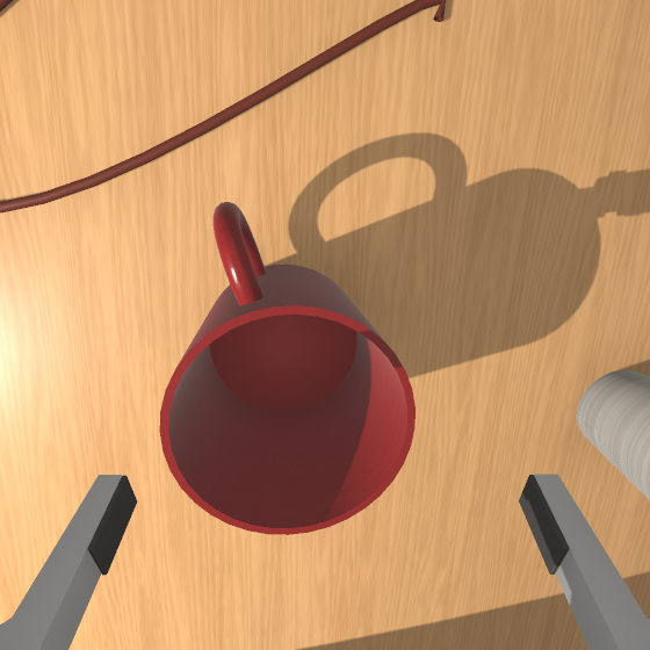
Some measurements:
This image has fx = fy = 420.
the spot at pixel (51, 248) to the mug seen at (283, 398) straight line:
14.9 cm
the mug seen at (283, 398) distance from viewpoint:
25.4 cm
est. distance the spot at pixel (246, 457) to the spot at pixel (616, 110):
27.4 cm
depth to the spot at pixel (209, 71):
20.6 cm
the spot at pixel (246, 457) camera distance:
19.9 cm
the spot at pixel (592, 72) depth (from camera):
22.8 cm
